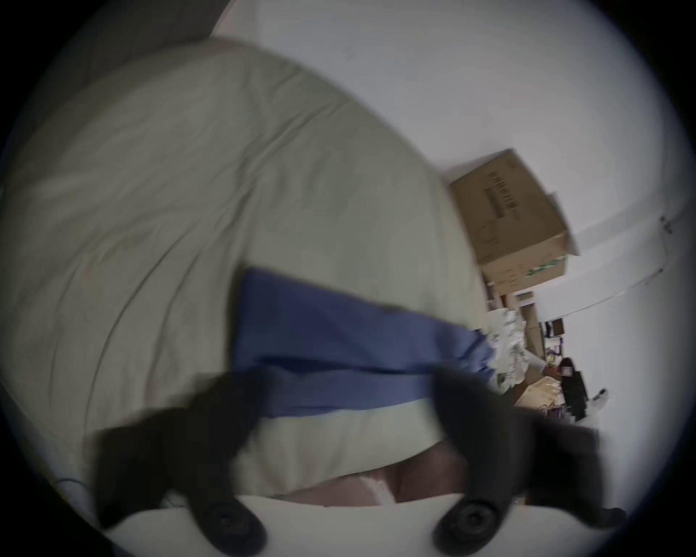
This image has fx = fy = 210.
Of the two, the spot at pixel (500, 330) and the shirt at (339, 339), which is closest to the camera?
The shirt at (339, 339)
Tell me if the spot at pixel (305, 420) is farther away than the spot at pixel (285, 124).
No
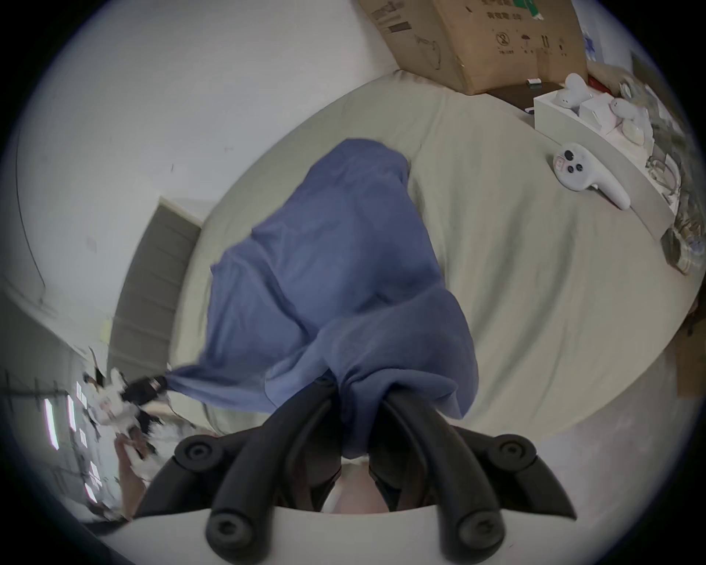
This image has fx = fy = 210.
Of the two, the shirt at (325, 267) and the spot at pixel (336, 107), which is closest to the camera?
The shirt at (325, 267)
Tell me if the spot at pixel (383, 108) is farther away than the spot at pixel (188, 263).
No
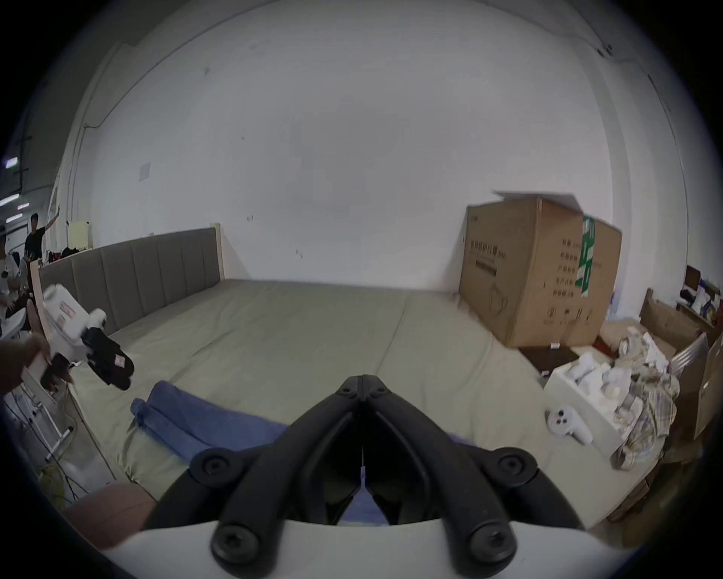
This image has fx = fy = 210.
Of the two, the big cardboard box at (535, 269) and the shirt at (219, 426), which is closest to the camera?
The shirt
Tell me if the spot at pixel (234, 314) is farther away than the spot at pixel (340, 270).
No
